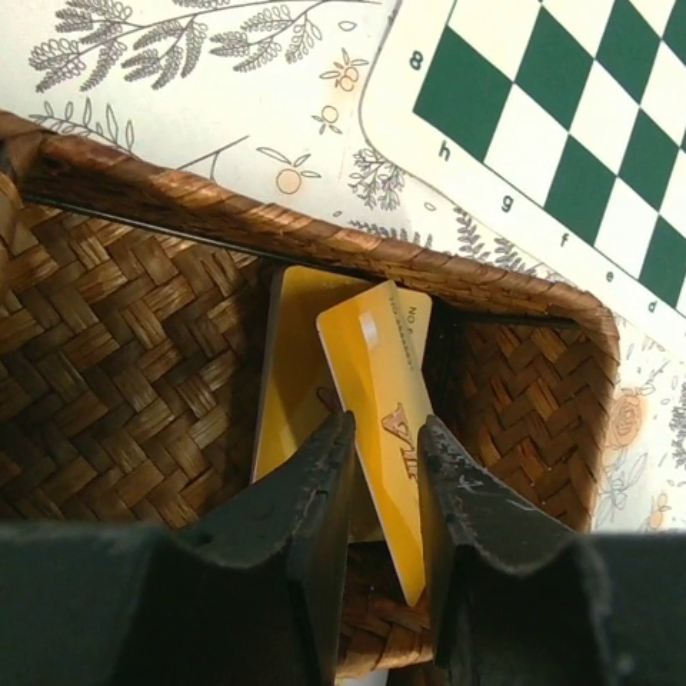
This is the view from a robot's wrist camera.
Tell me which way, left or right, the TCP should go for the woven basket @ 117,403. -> left
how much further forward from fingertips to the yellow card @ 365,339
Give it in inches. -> roughly 1.3 in
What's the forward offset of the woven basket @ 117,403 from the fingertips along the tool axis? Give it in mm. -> roughly 18 mm
